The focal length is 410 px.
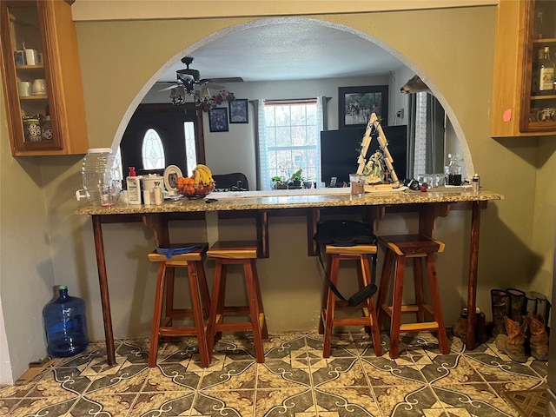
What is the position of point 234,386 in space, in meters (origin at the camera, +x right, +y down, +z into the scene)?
(-0.22, 0.90, 2.08)

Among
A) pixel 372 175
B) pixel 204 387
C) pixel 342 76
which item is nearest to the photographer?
pixel 204 387

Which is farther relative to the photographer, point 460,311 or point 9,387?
point 460,311

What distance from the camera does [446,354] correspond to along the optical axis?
231cm

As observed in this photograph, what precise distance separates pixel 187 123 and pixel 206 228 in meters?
4.44

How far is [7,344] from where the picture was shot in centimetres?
212

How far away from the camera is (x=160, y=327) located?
7.52 ft

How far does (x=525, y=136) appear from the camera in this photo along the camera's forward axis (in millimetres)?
2361

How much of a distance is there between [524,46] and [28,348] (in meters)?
3.10

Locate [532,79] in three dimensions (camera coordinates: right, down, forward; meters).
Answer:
(1.33, -0.68, 2.15)

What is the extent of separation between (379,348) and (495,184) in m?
1.20

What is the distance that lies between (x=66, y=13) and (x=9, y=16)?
10.6 inches

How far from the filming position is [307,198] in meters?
2.21

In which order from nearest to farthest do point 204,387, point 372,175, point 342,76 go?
1. point 204,387
2. point 372,175
3. point 342,76

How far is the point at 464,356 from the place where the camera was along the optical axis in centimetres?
229

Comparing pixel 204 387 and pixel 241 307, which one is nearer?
pixel 204 387

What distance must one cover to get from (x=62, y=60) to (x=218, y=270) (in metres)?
1.36

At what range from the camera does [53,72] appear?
210cm

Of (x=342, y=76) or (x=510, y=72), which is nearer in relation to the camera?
(x=510, y=72)

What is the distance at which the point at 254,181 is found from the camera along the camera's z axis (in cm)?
683

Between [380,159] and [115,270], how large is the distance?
177 cm

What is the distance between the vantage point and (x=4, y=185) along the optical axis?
7.00 ft

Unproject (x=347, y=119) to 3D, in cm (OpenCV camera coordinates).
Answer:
(111, -141, 654)
